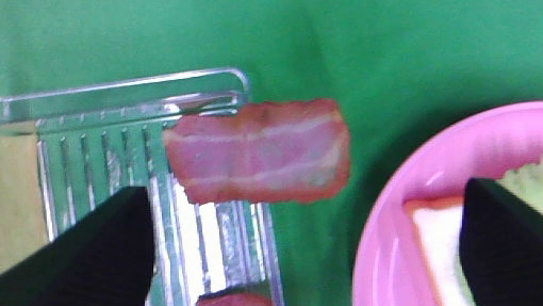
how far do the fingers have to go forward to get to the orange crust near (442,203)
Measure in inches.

5.4in or so.

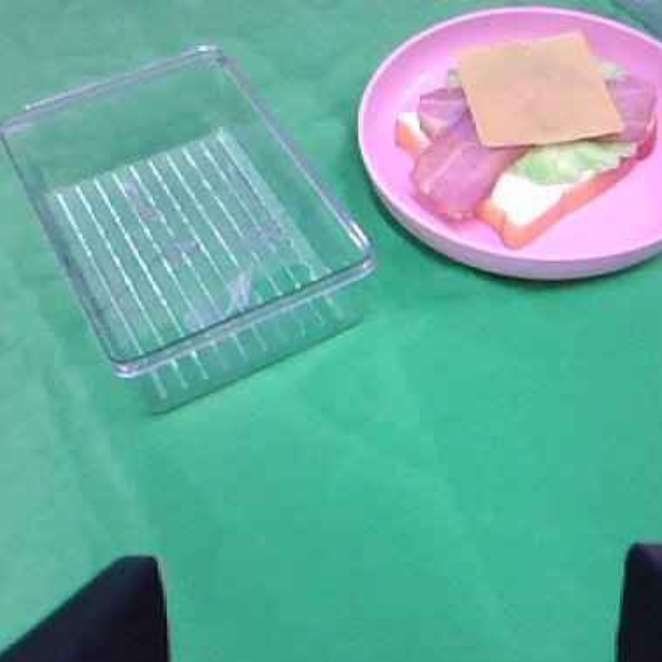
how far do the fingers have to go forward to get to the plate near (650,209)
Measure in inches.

15.4in or so.

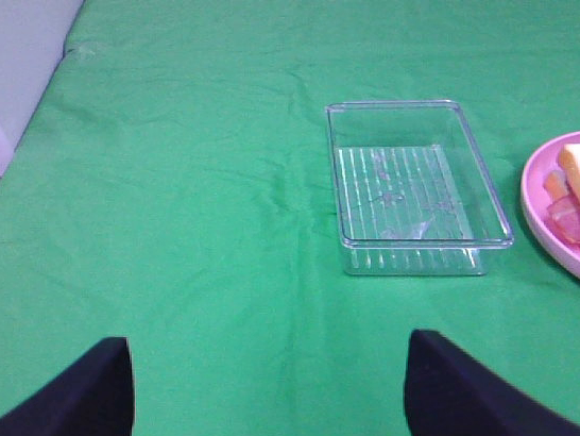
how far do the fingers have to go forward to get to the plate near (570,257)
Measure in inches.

11.3in or so.

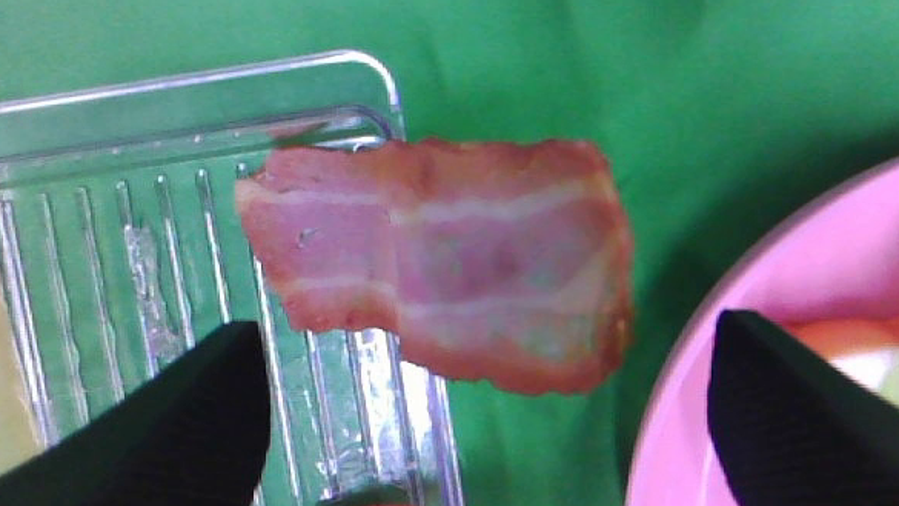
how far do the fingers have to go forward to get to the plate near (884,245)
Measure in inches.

2.8in or so.

